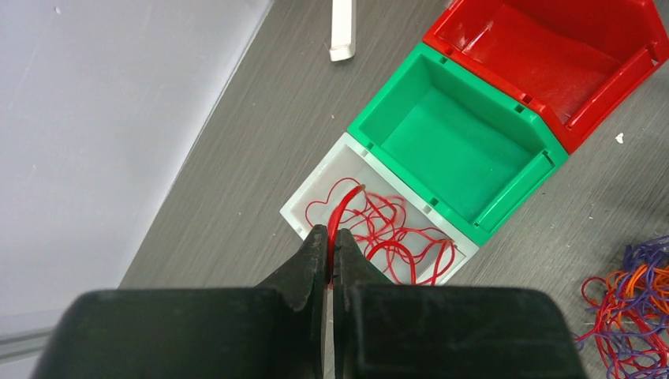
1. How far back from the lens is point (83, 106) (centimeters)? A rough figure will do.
45 centimeters
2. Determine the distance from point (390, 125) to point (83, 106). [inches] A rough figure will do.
16 inches
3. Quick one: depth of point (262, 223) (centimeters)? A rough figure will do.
50 centimeters
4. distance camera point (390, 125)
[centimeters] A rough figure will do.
41 centimeters
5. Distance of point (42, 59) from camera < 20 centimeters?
No
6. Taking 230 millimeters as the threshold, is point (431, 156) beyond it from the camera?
Yes
